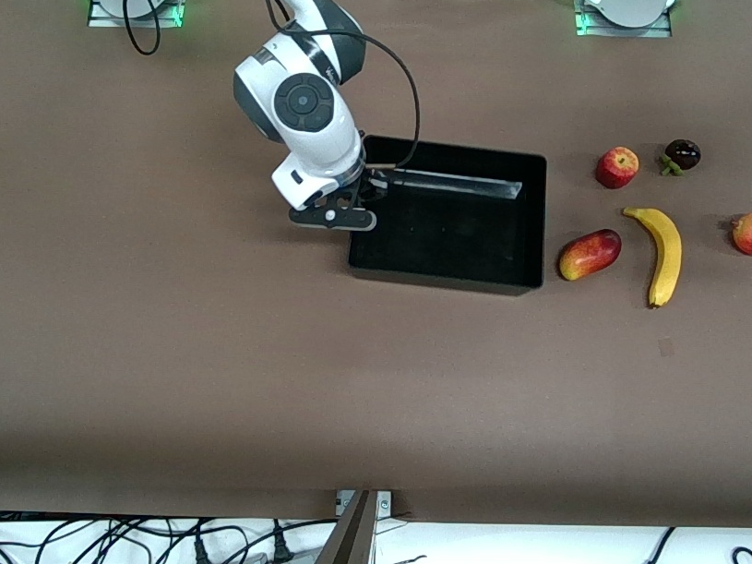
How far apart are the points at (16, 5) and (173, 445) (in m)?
0.98
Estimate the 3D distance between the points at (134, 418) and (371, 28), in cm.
86.7
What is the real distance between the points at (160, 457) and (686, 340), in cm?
91.5
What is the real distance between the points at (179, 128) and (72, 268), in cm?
32.7
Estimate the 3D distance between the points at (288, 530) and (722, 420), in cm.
73.6
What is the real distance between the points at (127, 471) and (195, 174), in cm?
53.3
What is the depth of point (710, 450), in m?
0.99
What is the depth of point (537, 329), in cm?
105.5
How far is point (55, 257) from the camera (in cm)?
109.6
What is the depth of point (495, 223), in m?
1.12
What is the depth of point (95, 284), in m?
1.08
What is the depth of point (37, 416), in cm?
100.5
